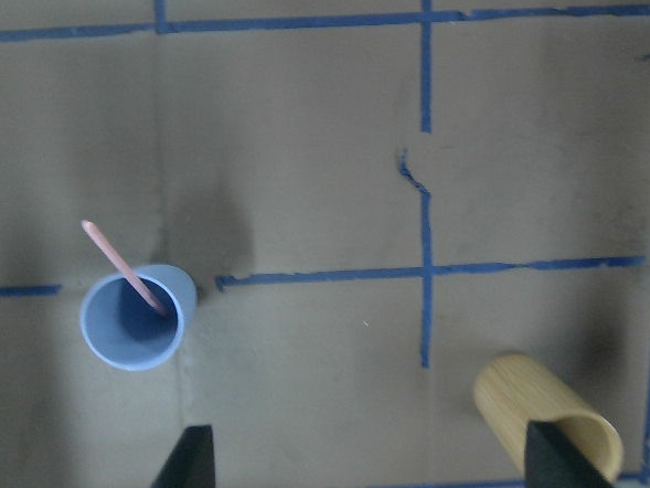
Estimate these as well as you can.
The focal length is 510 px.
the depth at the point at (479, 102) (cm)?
47.8 centimetres.
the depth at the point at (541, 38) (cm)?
47.0 centimetres.
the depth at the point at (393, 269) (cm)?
50.2 centimetres.
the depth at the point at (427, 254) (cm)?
50.0 centimetres.
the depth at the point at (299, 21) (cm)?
46.6 centimetres.
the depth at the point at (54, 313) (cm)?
50.5 centimetres.
